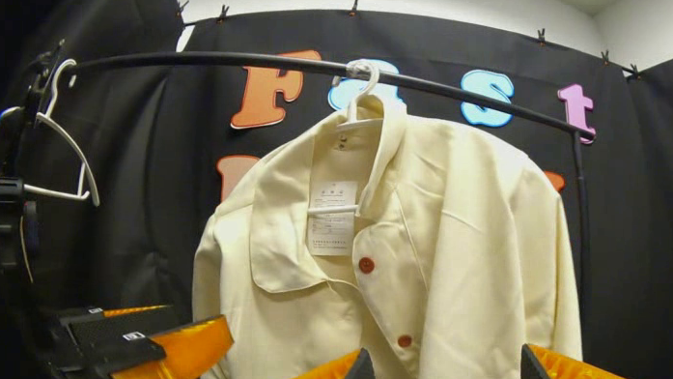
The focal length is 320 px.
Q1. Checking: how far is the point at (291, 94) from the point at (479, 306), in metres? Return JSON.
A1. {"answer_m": 0.929}

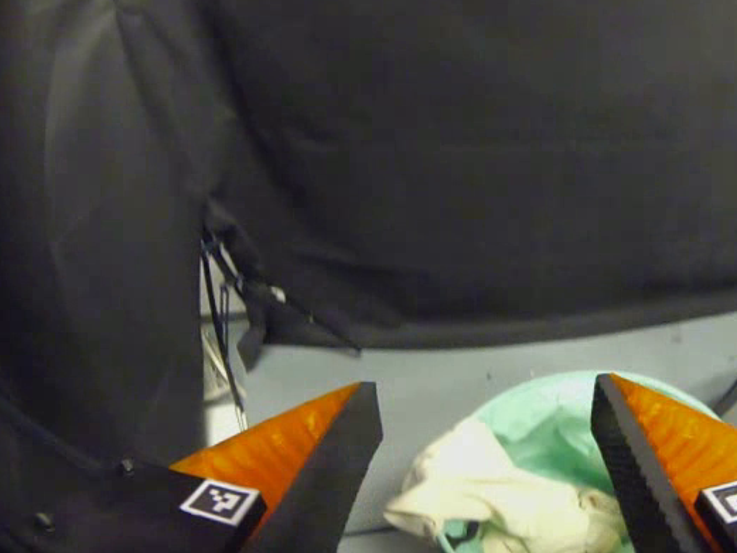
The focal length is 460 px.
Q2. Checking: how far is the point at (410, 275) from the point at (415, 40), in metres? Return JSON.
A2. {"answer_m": 0.590}

